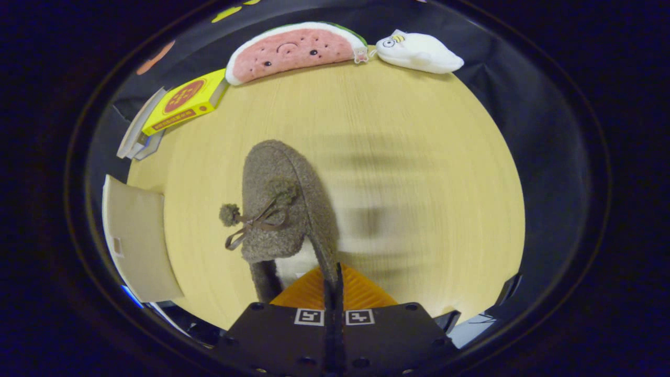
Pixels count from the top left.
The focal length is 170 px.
**How far is the desk near (419, 157) from me, looking through this camera?
(a) 4.1 in
(b) 1.1 in
(c) 2.1 in
(d) 8.0 in**
(d) 8.0 in

**Which one is farther, camera-wise: the surface at (297, 262) or the surface at (281, 77)?
(a) the surface at (297, 262)
(b) the surface at (281, 77)**
(b) the surface at (281, 77)

**Camera-to-surface at (235, 289) range?
(a) 2.2 in
(b) 6.2 in
(c) 3.7 in**
(b) 6.2 in

**The surface at (234, 115) or the surface at (397, 227), farther from camera?
(a) the surface at (234, 115)
(b) the surface at (397, 227)**
(a) the surface at (234, 115)

**Does the surface at (459, 162) appear closer to the camera than the surface at (241, 262) in this picture?
(a) No
(b) Yes**
(a) No

**Distance, the surface at (297, 262) to the desk near (419, 157)?
(a) 4.7 in
(b) 2.7 in
(c) 1.5 in
(d) 8.4 in**
(d) 8.4 in

**What is the Euclidean distance between the surface at (397, 227) and the surface at (459, 162)?
(a) 3.0 in
(b) 11.3 in
(c) 21.8 in
(d) 5.9 in**
(d) 5.9 in

